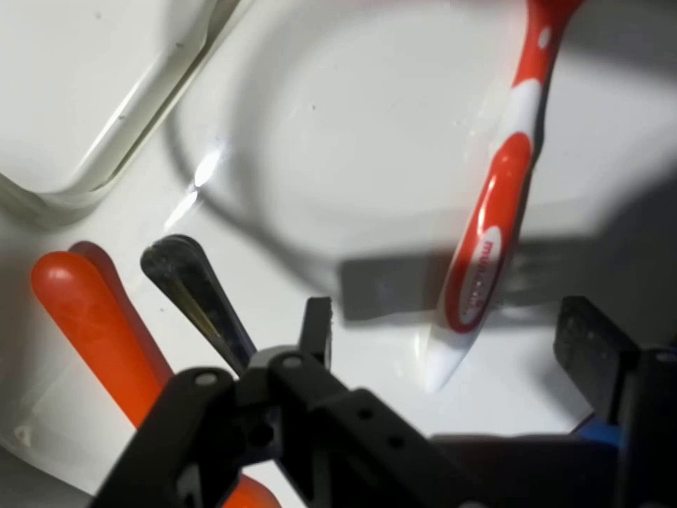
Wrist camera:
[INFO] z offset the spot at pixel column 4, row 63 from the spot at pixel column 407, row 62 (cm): 3.6
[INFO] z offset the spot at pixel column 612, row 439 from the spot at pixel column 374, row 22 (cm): 4.3
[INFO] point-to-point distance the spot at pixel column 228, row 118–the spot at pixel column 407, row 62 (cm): 5.7
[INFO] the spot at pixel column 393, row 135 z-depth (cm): 15.9
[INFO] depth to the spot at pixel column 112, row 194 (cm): 17.8
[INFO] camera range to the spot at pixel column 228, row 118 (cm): 16.1
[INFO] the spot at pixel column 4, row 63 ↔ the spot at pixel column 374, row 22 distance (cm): 13.4
